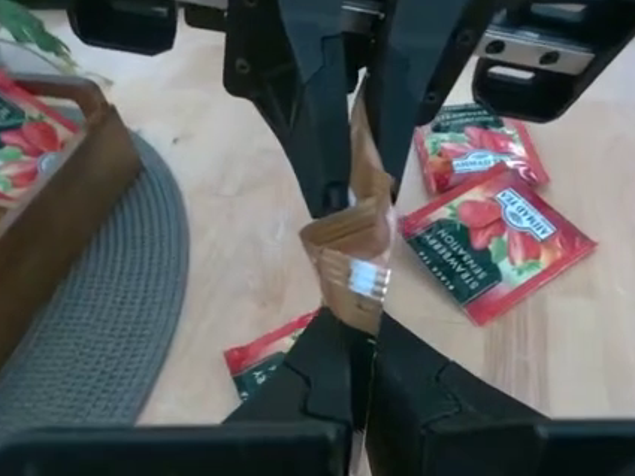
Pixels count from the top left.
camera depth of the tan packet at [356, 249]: 10 centimeters
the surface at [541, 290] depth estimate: 23 centimeters
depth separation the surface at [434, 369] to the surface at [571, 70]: 10 centimeters
